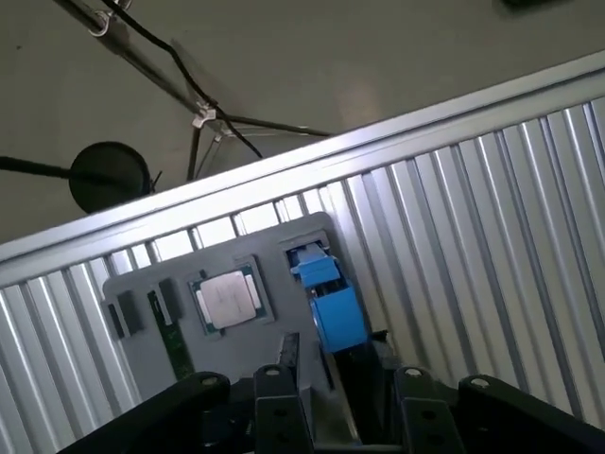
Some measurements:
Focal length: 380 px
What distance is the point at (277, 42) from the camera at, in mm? 1118 millimeters
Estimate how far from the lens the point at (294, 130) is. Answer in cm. 103.6 centimeters
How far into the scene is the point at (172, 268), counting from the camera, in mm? 324 millimeters
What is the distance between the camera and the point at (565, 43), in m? 1.119 meters
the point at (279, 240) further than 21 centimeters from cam yep
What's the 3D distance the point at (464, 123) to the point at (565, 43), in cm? 112.9 centimeters
